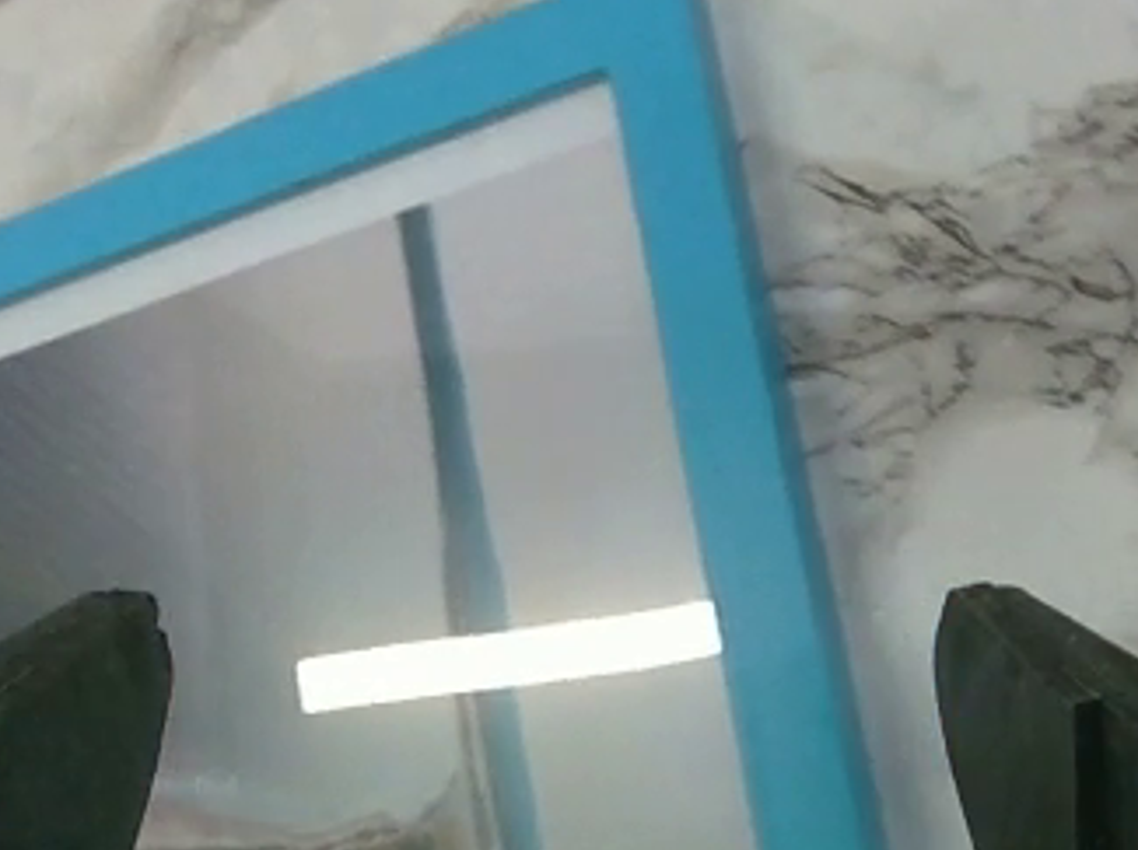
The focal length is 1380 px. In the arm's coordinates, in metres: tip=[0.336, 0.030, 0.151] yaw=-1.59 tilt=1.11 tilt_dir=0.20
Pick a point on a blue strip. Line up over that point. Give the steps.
Blue strip: pixel (467, 533)
Going straight down, the gripper lands at: (831, 658)
Offset right in the image ≈ -0.085 m
Offset up in the image ≈ 0.029 m
Image right, in the arm's axes = (cos(yaw), sin(yaw)) = (cos(-1.59), sin(-1.59)) = (-0.019, -1.000)
Image up, in the arm's axes = (-sin(yaw), cos(yaw)) = (1.000, -0.019)
Move = offset right * image right + offset up * image up = -0.085 * (-0.019, -1.000) + 0.029 * (1.000, -0.019) = (0.031, 0.084) m
Goal = tip + move = (0.336, 0.030) + (0.031, 0.084) = (0.367, 0.114) m
Length of the move = sqrt(0.031^2 + 0.084^2) = 0.090 m
Lined up already (within 0.02 m)? 0.090 >= 0.02, so no
